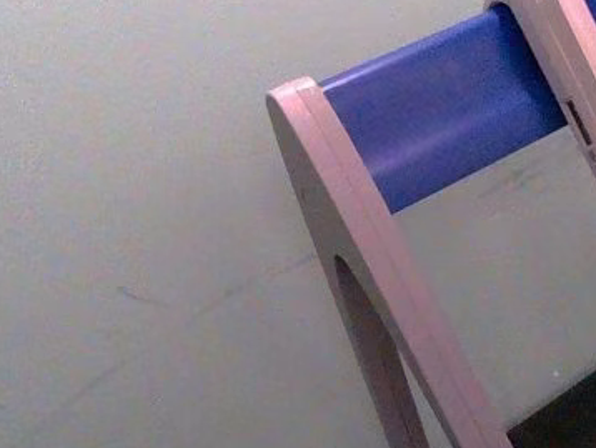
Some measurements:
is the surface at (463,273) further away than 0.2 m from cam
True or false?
True.
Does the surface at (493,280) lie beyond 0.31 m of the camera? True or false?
True.
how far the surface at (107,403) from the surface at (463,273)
About 0.22 m, straight-line.
